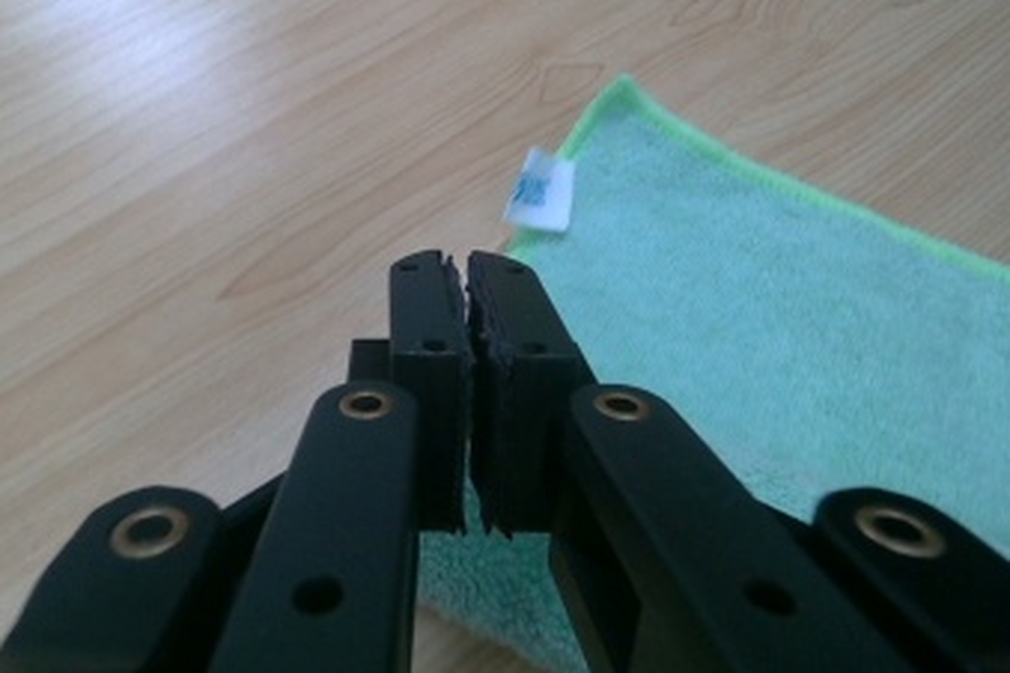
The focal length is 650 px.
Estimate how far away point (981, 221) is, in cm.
20.1
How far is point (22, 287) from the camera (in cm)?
18.3
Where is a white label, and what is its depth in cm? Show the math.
Location: (537, 209)
Opposite edges: (517, 182), (569, 203)
Apparent size = √((569 - 517)² + (203 - 182)²) = 56 px
Physical size ≈ 1.8 cm
Distance from the camera = focal length × physical size / apparent size = 650 × 1.8 / 56 = 20.9 cm
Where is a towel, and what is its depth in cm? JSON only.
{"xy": [838, 340], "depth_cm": 17.9}
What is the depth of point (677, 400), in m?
0.169
